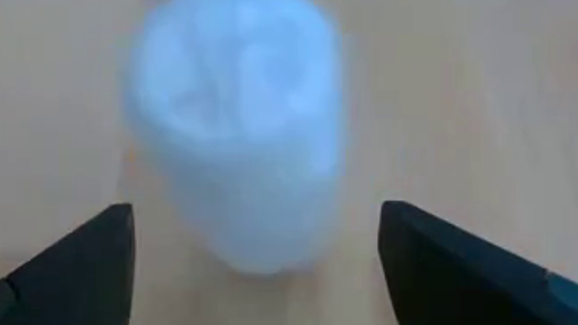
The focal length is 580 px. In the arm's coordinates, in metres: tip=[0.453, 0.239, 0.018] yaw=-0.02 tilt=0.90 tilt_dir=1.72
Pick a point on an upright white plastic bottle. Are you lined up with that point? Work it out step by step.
Upright white plastic bottle: pixel (236, 118)
Going straight down, the gripper lands at: (267, 224)
Gap right in the picture ~ 0.000 m
Gap up in the picture ~ 0.005 m
Picture right, in the arm's axes = (cos(yaw), sin(yaw)) = (cos(-0.02), sin(-0.02)) = (1.000, -0.020)
Picture up, in the arm's axes = (-sin(yaw), cos(yaw)) = (0.020, 1.000)
Move = gap right * picture right + gap up * picture up = 0.000 * (1.000, -0.020) + 0.005 * (0.020, 1.000) = (0.000, 0.005) m
Goal = tip + move = (0.453, 0.239) + (0.000, 0.005) = (0.453, 0.244) m
Length of the move = sqrt(0.000**2 + 0.005**2) = 0.005 m
Lined up (within 0.02 m)? 0.005 < 0.02, so yes
